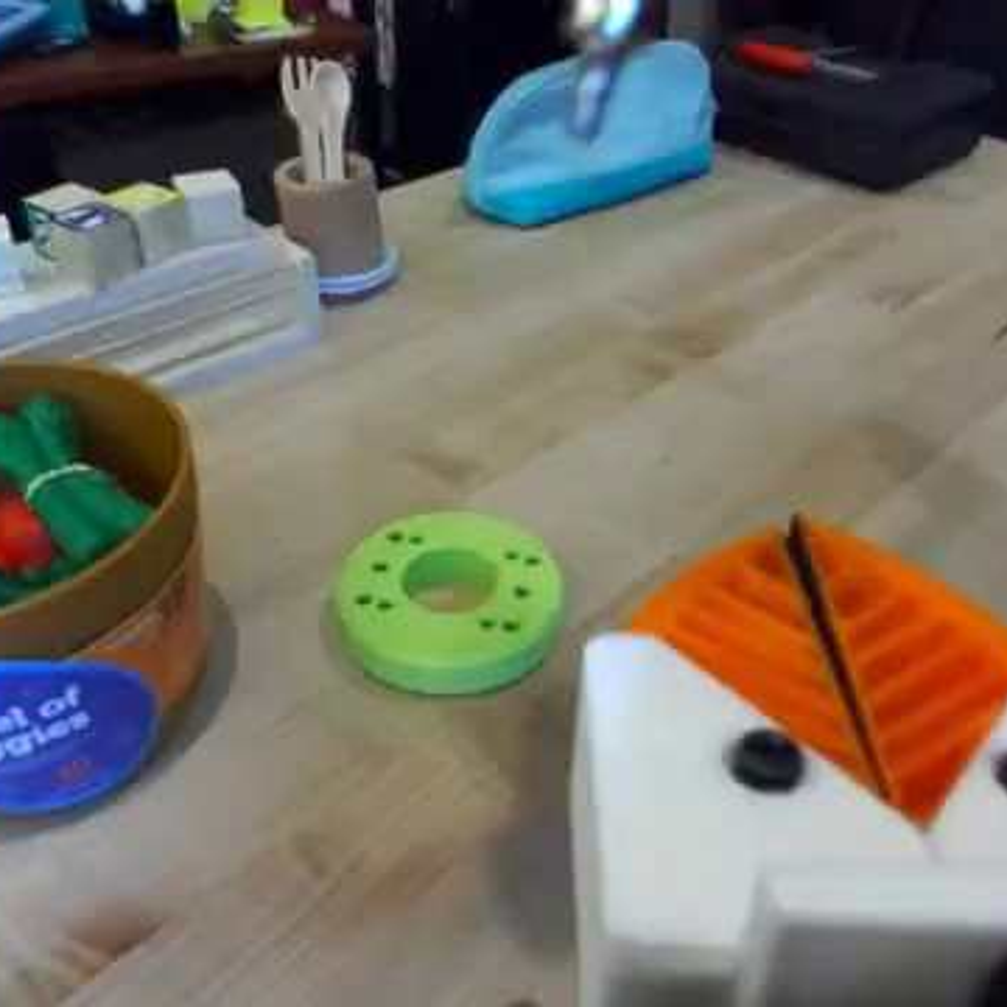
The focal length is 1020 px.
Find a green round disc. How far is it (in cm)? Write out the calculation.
Position in the image: (446, 600)
Opposite edges: (334, 602), (560, 602)
Apparent size = 560 - 334 = 226 px
Physical size ~ 8.6 cm
Depth = focal length * physical size / apparent size = 1020 * 8.6 / 226 = 38.8 cm
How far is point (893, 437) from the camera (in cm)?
52.3
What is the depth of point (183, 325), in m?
0.532
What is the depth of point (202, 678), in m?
0.377
